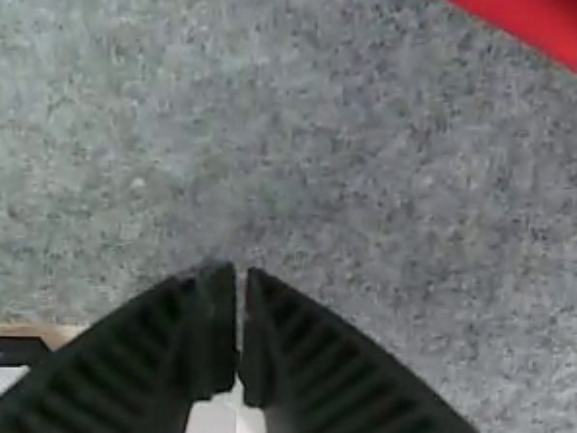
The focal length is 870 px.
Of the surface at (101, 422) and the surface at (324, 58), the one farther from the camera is the surface at (324, 58).
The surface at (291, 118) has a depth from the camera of 20.8cm.
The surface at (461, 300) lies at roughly 23.2cm from the camera.
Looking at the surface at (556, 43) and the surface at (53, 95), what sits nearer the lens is the surface at (556, 43).
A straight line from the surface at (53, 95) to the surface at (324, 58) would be 6.5cm long.
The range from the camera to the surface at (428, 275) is 22.9cm.
